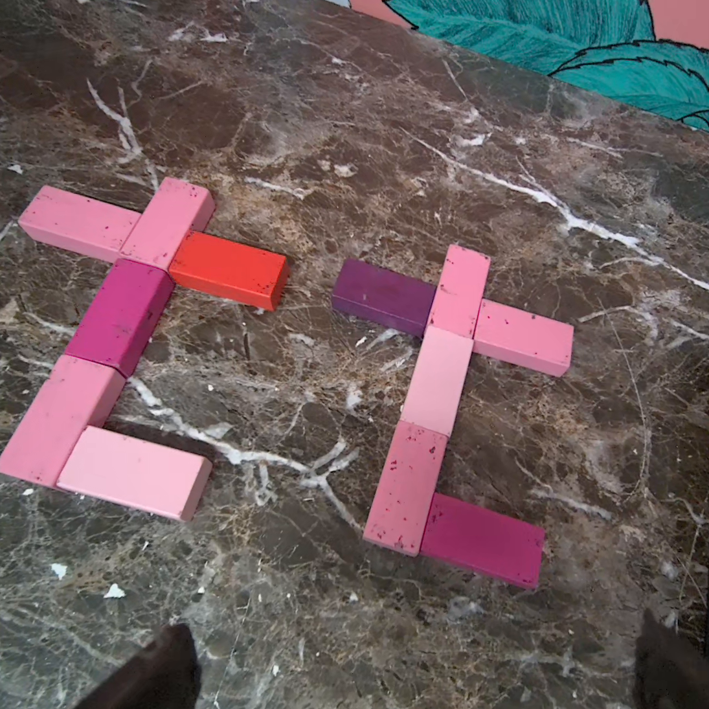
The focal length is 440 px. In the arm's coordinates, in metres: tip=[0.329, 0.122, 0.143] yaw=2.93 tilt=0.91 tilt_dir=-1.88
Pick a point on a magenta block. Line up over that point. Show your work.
Magenta block: at (127, 306)
Where the gripper would land: (382, 630)
Error right in the image ≈ -0.147 m
Error up in the image ≈ 0.148 m
Image right, in the arm's axes = (cos(yaw), sin(yaw)) = (cos(2.93), sin(2.93)) = (-0.978, 0.210)
Image up, in the arm's axes = (-sin(yaw), cos(yaw)) = (-0.210, -0.978)
Move = error right × image right + error up × image up = -0.147 × (-0.978, 0.210) + 0.148 × (-0.210, -0.978) = (0.113, -0.176) m
New position = tip + move = (0.329, 0.122) + (0.113, -0.176) = (0.442, -0.054) m
Distance to move = √(0.113² + (-0.176)²) = 0.209 m
Already lined up (within 0.02 m)? 0.209 ≥ 0.02, so no
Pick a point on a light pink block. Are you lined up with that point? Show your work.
Light pink block: at (127, 471)
Where the gripper would land: (382, 630)
Error right in the image ≈ -0.126 m
Error up in the image ≈ 0.065 m
Image right, in the arm's axes = (cos(yaw), sin(yaw)) = (cos(2.93), sin(2.93)) = (-0.978, 0.210)
Image up, in the arm's axes = (-sin(yaw), cos(yaw)) = (-0.210, -0.978)
Move = error right × image right + error up × image up = -0.126 × (-0.978, 0.210) + 0.065 × (-0.210, -0.978) = (0.110, -0.090) m
New position = tip + move = (0.329, 0.122) + (0.110, -0.090) = (0.439, 0.032) m
Distance to move = √(0.110² + (-0.090)²) = 0.142 m
Lined up (within 0.02 m)? 0.142 ≥ 0.02, so no
